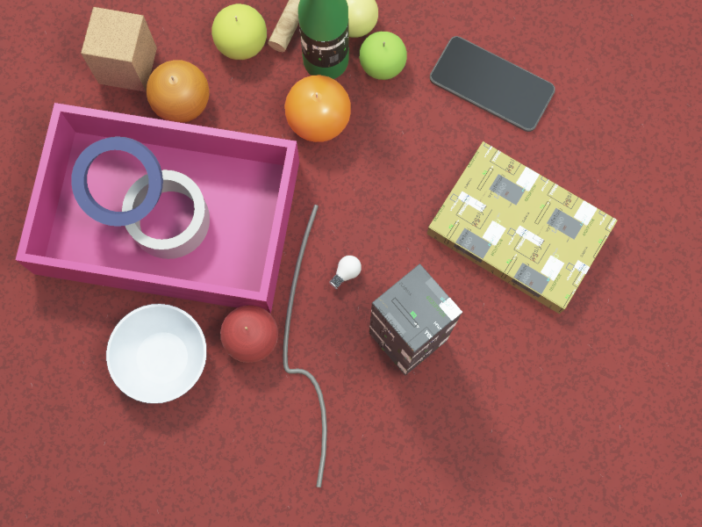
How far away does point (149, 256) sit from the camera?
51.56 inches

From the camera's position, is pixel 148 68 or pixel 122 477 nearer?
pixel 122 477

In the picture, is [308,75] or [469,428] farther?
[308,75]

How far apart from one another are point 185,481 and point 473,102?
596 millimetres

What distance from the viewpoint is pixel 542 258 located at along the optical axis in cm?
127.9

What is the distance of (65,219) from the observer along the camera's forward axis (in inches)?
52.01

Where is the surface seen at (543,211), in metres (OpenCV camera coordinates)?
(0.237, -0.064, 1.293)

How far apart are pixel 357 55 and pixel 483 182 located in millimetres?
244

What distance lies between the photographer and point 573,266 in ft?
4.187

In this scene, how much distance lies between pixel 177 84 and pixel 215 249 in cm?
20.8

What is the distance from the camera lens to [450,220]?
1290 mm

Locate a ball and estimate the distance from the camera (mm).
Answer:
(361,17), 1330 mm

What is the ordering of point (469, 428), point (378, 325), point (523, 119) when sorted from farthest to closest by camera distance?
1. point (523, 119)
2. point (469, 428)
3. point (378, 325)

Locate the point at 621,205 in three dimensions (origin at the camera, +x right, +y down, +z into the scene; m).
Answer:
(0.343, -0.074, 1.329)

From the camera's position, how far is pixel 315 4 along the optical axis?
120.0 cm

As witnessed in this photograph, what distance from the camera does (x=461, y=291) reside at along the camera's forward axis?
1.302 metres

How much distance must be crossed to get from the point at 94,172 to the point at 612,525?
2.528 feet

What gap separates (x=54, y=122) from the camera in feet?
4.182
